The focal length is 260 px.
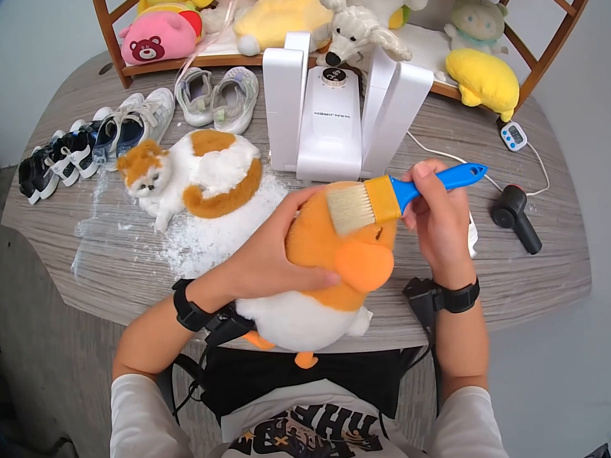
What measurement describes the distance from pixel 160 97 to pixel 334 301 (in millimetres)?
472

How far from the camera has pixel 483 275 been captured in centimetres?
36.4

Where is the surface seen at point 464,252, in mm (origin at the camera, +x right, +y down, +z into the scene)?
(163, 26, 228)

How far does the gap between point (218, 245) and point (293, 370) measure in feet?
0.770

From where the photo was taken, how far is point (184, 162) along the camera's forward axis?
34.5cm

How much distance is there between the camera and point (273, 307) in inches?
9.84

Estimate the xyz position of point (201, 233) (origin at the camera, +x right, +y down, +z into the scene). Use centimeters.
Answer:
(-15.5, 0.7, 36.1)

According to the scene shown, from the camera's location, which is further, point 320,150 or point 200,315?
point 320,150

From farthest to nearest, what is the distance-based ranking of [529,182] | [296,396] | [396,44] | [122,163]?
[529,182] → [296,396] → [122,163] → [396,44]

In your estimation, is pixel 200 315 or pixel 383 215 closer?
pixel 383 215

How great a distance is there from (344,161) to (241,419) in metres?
0.448

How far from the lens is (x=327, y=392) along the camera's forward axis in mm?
346

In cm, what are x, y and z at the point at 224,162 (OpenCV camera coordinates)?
(-11.9, -9.5, 35.3)

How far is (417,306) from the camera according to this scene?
0.908ft

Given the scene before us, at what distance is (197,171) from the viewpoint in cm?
35.4

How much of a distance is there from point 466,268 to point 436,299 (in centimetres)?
5.8

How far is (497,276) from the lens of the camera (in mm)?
363

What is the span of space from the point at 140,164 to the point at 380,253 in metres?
0.312

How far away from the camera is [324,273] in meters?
0.242

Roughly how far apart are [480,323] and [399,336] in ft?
0.393

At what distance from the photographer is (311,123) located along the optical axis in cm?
34.6

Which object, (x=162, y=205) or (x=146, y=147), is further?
(x=162, y=205)

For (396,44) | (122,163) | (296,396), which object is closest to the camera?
(396,44)
